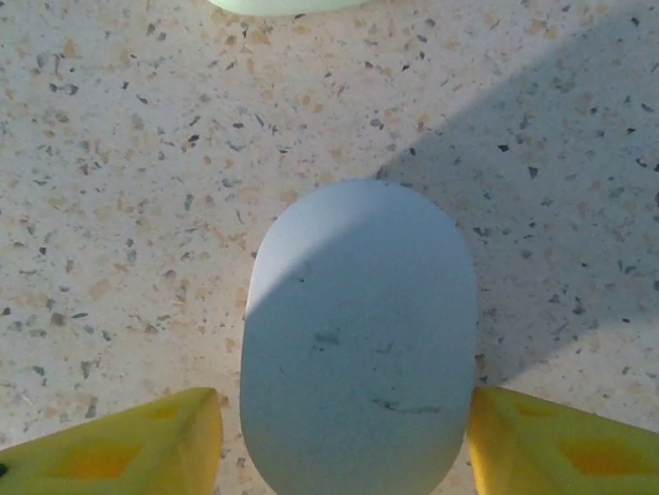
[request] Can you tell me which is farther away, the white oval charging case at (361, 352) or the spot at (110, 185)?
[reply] spot at (110, 185)
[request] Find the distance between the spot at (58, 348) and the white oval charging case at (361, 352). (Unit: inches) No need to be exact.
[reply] 3
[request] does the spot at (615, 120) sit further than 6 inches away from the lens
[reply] Nope.
